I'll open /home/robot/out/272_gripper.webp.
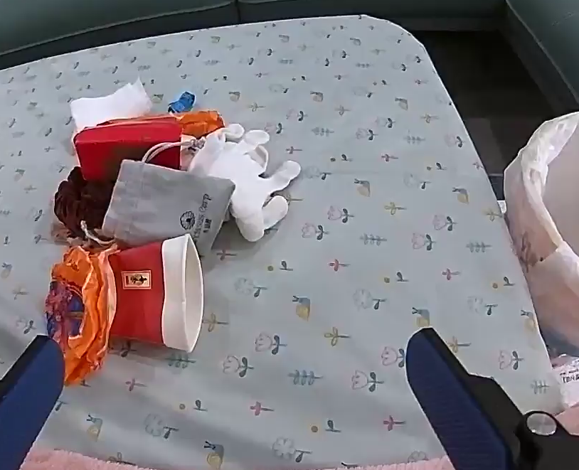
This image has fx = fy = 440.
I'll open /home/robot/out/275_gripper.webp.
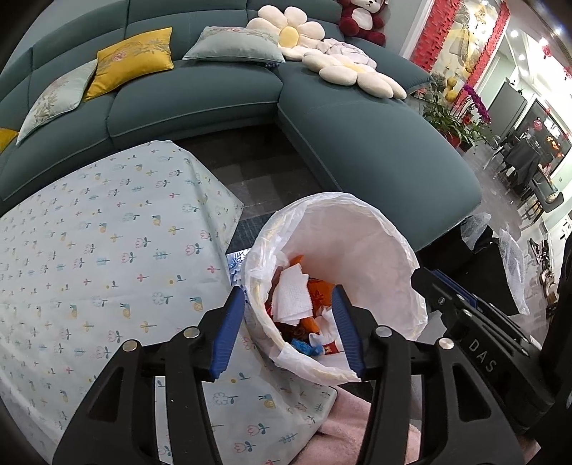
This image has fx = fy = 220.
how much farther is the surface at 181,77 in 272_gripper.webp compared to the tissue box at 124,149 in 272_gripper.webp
7.3 in.
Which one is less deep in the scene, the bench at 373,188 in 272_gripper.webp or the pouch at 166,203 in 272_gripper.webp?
The pouch.
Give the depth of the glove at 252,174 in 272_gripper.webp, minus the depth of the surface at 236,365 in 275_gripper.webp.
7.4 in.
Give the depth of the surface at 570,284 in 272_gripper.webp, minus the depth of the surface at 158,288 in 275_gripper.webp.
3.6 in.
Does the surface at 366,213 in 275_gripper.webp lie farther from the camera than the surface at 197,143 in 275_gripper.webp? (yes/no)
No.
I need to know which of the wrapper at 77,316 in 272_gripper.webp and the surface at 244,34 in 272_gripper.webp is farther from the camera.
The surface at 244,34 in 272_gripper.webp.
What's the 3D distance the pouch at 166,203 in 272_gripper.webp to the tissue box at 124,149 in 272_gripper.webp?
2.3 in.
